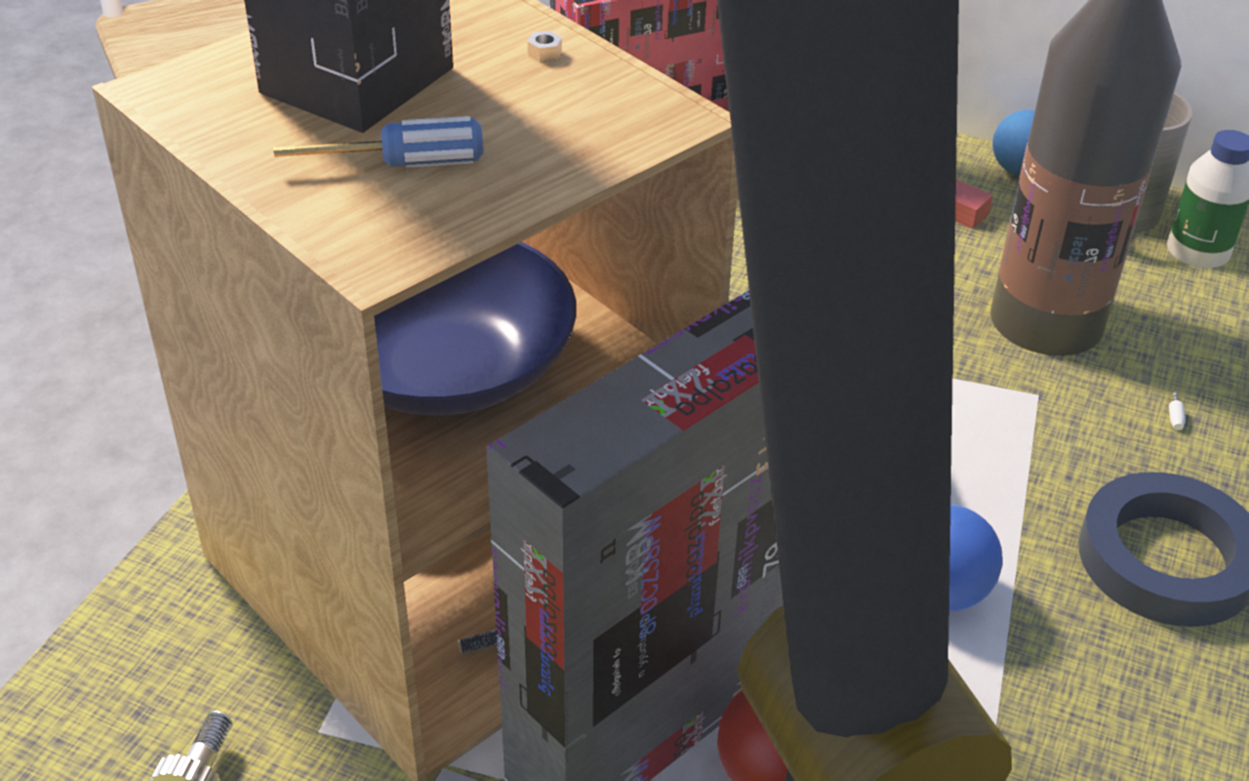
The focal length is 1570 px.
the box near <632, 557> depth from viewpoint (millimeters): 757
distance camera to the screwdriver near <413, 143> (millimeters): 731
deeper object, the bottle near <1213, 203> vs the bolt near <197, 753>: bottle
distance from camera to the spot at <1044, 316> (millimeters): 1172
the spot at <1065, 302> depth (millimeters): 1159
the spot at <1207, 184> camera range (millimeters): 1234
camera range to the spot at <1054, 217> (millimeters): 1117
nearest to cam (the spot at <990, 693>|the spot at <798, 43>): spot at <798, 43>
